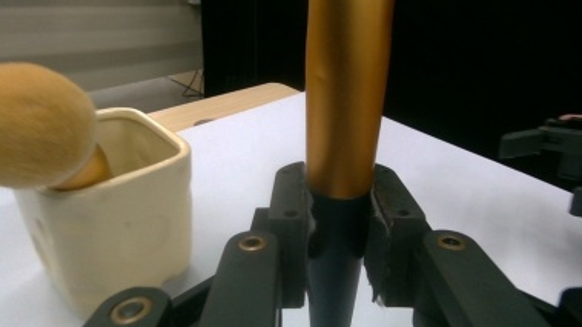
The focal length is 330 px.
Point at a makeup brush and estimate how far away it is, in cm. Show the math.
Pixel: (37, 149)
Edge pixels: (42, 68), (42, 184)
Apparent size = 184 - 68 = 116 px
Actual size ≈ 4.3 cm
Depth = focal length · actual size / apparent size = 330 · 4.3 / 116 = 12.2 cm
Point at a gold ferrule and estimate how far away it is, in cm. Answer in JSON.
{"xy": [352, 72], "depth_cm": 6.5}
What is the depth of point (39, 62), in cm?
118.2
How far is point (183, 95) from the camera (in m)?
1.915
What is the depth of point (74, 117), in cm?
12.2
